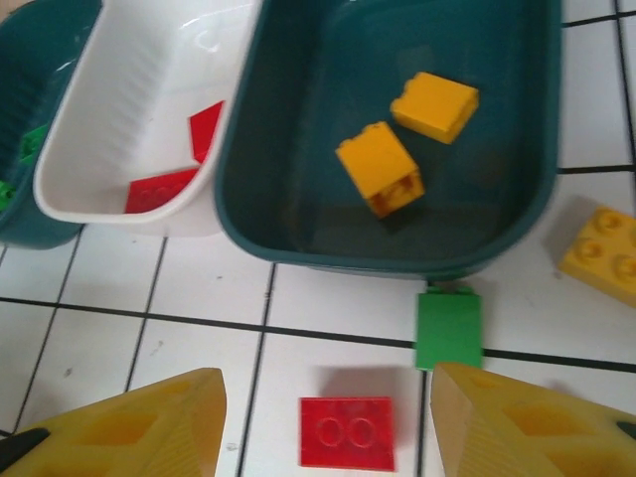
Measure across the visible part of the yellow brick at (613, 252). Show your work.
Actual size ≈ 3.5 cm
Edges: (596, 287), (631, 216)
Size in pixels = √((631 - 596)² + (287 - 216)²) = 79 px
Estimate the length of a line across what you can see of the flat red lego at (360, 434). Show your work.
Actual size ≈ 4.6 cm
Edges: (300, 434), (393, 434)
Size in pixels = 393 - 300 = 93 px
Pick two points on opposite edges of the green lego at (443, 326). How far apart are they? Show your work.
Actual size ≈ 3.2 cm
Edges: (414, 326), (482, 326)
Size in pixels = 482 - 414 = 68 px
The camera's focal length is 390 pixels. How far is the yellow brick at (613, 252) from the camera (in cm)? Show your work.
Distance = focal length × actual size / size in pixels = 390 × 3.5 / 79 = 17.3 cm
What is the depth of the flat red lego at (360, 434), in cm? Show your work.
Distance = focal length × actual size / size in pixels = 390 × 4.6 / 93 = 19.3 cm
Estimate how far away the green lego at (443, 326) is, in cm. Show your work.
Distance = focal length × actual size / size in pixels = 390 × 3.2 / 68 = 18.4 cm
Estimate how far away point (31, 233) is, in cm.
30.7
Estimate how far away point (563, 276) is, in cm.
19.6
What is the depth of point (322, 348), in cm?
22.9
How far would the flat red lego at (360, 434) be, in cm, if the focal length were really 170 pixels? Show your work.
Distance = focal length × actual size / size in pixels = 170 × 4.6 / 93 = 8.4 cm
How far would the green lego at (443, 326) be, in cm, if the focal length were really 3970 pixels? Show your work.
Distance = focal length × actual size / size in pixels = 3970 × 3.2 / 68 = 186.8 cm
